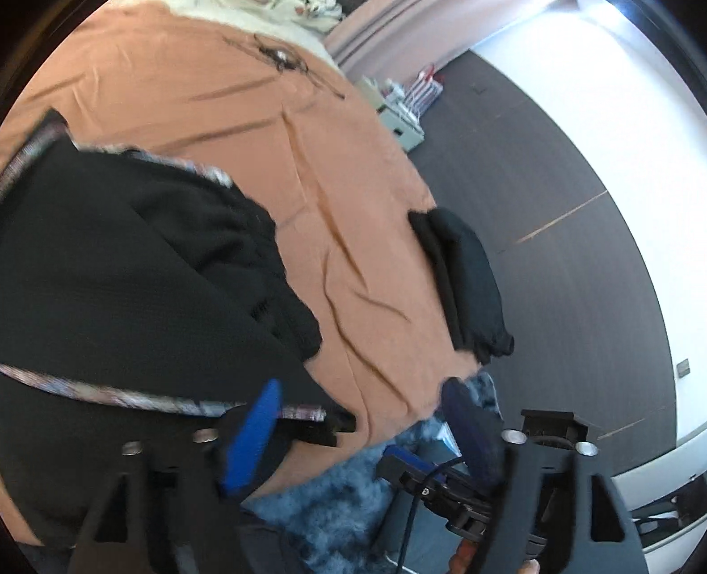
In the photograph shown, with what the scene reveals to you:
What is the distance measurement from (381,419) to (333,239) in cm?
20.7

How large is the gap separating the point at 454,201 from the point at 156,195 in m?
1.47

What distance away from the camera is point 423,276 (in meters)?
0.45

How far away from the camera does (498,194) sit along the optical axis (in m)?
1.22

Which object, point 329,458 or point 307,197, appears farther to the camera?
point 307,197

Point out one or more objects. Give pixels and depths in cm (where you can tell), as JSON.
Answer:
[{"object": "black pants", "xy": [130, 274]}, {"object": "orange blanket", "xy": [229, 86], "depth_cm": 32.6}, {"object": "blue shaggy rug", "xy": [336, 501], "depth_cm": 45.6}]

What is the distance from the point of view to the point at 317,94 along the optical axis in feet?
1.65

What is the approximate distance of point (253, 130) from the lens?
33.0cm

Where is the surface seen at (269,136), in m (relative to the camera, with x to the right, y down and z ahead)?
(-0.120, -0.217, 0.344)

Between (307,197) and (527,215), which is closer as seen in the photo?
(307,197)

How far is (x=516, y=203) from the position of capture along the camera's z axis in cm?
116.1

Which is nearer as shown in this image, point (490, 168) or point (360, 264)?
point (360, 264)

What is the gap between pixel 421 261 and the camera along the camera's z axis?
1.549ft

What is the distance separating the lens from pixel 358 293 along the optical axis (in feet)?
1.03

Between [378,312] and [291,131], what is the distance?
1.007 feet

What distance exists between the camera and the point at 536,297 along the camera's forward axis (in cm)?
109.3

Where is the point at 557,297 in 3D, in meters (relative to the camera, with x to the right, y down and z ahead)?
(0.935, 0.031, 1.022)

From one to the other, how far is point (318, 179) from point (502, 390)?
1301 mm
